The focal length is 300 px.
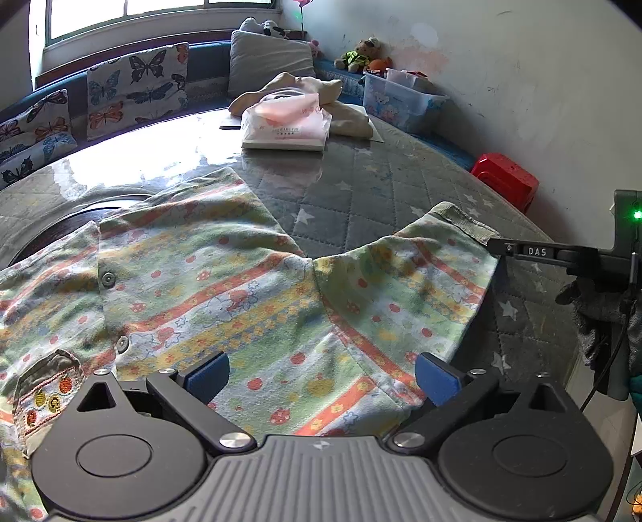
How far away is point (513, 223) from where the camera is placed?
389 millimetres

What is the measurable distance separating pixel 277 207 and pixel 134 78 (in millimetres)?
1609

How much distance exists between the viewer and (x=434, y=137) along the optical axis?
1.44m

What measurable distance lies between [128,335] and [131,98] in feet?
5.43

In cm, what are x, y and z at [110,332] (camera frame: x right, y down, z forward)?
(-16.1, 3.7, 18.3)

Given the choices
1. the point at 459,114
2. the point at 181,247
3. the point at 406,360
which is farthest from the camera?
the point at 459,114

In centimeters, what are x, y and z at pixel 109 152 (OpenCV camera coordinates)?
(-34.8, -21.3, 36.1)

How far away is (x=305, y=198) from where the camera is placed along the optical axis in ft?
1.07

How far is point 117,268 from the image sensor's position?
0.22m

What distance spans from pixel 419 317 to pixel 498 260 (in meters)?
0.15

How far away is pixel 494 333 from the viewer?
0.24 m

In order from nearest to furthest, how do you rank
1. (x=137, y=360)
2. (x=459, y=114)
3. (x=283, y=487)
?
(x=283, y=487)
(x=137, y=360)
(x=459, y=114)

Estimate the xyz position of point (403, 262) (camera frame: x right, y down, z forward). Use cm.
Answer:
(7.5, -1.9, 27.2)

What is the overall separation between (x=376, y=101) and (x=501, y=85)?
2.339 feet

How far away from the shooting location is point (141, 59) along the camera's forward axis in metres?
1.05

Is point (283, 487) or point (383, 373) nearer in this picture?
point (283, 487)

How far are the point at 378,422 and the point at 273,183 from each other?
28.4 centimetres

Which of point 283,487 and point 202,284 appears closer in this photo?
point 283,487

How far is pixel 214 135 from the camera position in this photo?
16.44 inches

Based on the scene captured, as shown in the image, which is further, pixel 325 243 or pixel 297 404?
pixel 325 243

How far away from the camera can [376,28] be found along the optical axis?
55.42 inches

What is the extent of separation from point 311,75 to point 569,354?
2.05 metres

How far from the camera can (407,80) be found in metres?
1.26
